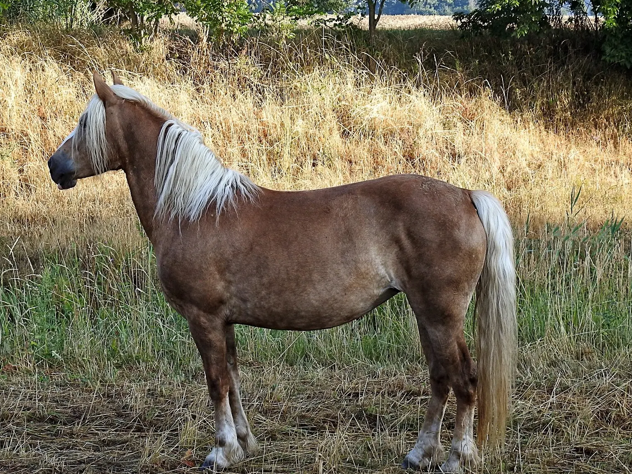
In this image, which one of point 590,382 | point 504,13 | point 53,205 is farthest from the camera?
point 504,13

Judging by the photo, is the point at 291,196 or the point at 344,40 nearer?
the point at 291,196

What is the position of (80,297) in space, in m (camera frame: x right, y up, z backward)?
(-2.08, -0.53, -5.63)

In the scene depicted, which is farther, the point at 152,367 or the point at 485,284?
the point at 152,367

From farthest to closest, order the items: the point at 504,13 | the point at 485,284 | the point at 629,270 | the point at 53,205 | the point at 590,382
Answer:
the point at 504,13, the point at 53,205, the point at 629,270, the point at 590,382, the point at 485,284

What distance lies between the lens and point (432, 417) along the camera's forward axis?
3.28 meters

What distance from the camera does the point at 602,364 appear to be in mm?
4336

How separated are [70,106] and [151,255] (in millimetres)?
4642

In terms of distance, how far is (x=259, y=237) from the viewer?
3.20m

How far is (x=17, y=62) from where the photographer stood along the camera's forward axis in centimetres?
980

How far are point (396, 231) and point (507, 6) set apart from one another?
28.8ft

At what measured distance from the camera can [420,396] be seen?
4.08m

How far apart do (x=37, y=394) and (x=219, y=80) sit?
22.9 feet

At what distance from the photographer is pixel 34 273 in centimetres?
597

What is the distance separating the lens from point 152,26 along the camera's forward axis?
11329mm

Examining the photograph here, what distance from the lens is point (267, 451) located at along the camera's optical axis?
11.4ft

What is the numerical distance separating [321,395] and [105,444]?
1356 mm

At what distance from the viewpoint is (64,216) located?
7.05 meters

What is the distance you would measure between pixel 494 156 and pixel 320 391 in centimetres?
602

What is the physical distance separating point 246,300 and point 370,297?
0.61 metres

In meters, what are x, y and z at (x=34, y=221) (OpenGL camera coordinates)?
(-3.15, 0.17, -7.17)

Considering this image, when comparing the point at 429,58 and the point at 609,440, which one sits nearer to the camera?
the point at 609,440

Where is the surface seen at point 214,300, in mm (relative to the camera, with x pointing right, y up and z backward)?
(-504, -315, -3180)
